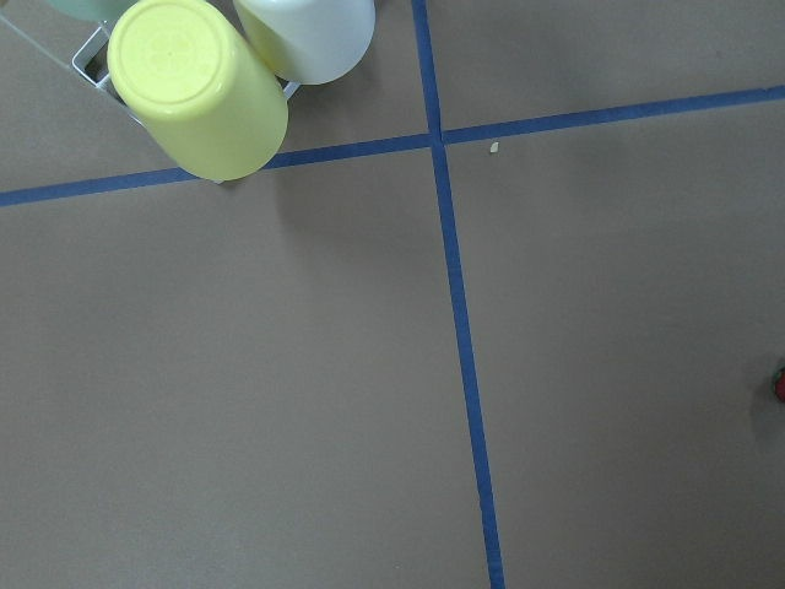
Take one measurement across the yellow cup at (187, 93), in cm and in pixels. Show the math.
Physical size ≈ 5.9 cm
Endpoints: (147, 128), (246, 44)
Size in pixels = sqrt((246 - 147)^2 + (128 - 44)^2) = 130 px
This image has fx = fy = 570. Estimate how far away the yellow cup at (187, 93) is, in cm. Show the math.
Depth = focal length * physical size / size in pixels = 570 * 5.9 / 130 = 25.9 cm
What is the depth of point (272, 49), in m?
0.29
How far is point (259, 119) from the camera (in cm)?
28.6
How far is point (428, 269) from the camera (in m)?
0.40
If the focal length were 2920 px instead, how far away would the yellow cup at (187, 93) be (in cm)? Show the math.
Depth = focal length * physical size / size in pixels = 2920 * 5.9 / 130 = 132.5 cm
